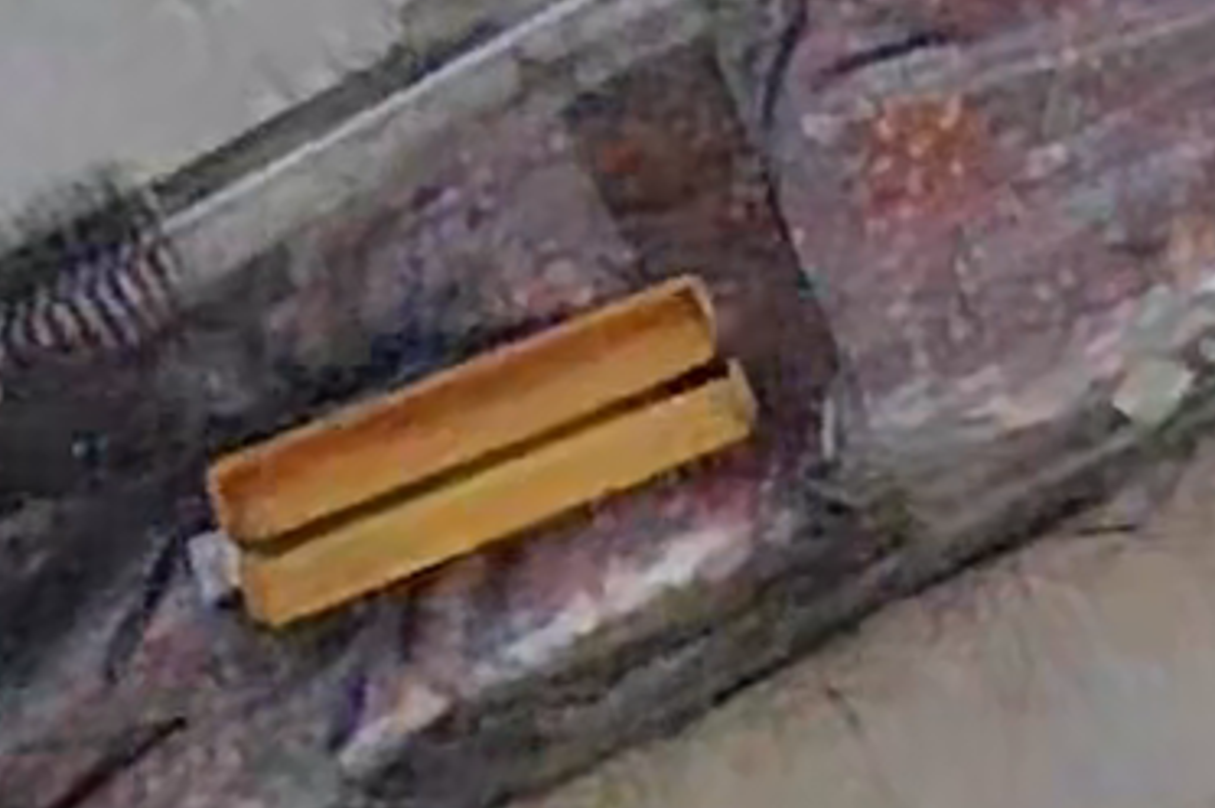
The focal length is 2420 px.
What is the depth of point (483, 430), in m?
0.330
